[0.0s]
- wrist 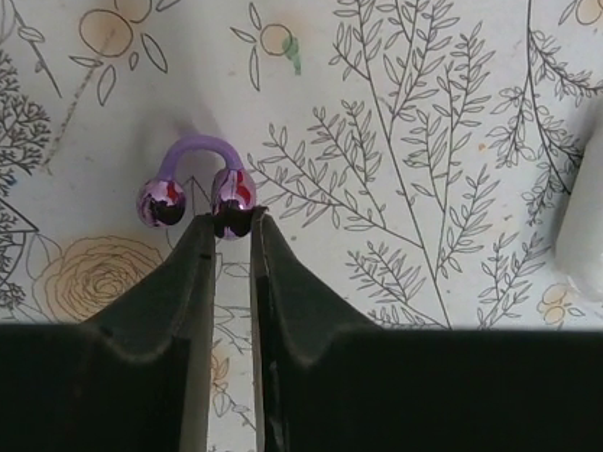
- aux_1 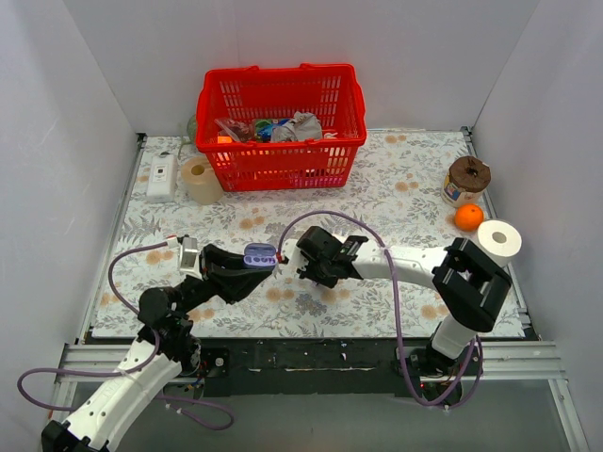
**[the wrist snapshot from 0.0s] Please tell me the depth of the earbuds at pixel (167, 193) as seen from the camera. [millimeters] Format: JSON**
{"estimate_mm": 146}

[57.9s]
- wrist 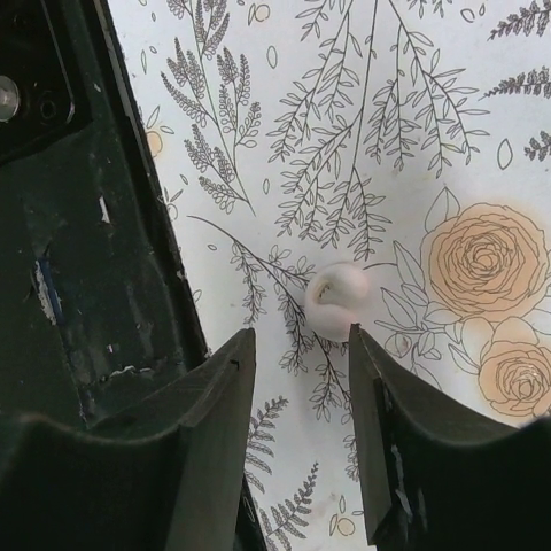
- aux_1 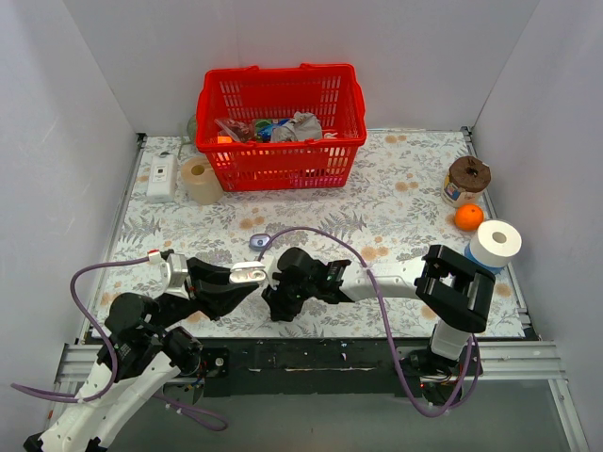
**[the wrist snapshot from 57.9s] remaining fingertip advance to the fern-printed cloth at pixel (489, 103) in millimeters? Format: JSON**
{"estimate_mm": 56}

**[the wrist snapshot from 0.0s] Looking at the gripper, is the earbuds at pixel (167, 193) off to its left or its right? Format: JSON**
{"estimate": "left"}

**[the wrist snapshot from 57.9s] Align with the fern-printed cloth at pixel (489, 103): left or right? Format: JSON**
{"estimate": "right"}

